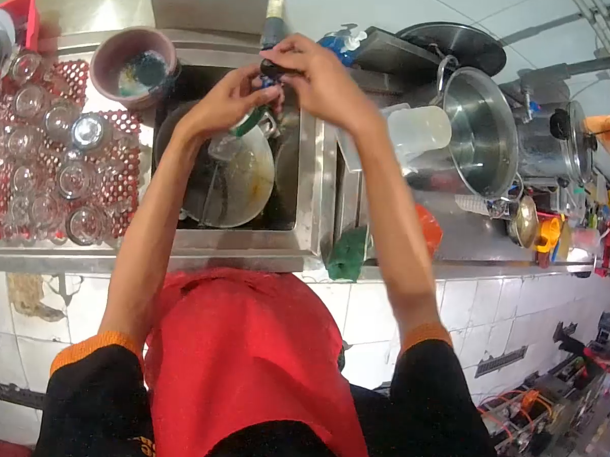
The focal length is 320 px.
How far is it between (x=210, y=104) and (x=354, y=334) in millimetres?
1751

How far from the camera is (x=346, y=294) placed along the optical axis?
5.919 feet

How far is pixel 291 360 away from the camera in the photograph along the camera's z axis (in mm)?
349

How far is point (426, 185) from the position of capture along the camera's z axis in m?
0.847

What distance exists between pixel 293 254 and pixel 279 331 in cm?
37.6

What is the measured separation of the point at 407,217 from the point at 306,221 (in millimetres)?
424

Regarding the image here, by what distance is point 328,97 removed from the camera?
1.104 feet

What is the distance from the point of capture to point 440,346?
1.197ft

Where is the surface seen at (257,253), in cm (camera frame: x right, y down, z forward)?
(-11.2, 5.9, 73.3)

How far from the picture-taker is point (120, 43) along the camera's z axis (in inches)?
19.59

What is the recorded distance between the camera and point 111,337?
0.912ft

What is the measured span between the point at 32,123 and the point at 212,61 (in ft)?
1.457

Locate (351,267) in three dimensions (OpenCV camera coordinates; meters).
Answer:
(0.114, 0.092, 0.750)

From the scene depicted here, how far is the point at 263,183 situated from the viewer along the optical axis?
0.943 m

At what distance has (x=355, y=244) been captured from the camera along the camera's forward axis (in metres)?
0.746

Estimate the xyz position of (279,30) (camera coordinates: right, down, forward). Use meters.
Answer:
(-0.026, -0.297, 0.403)

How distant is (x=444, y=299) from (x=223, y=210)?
1895mm
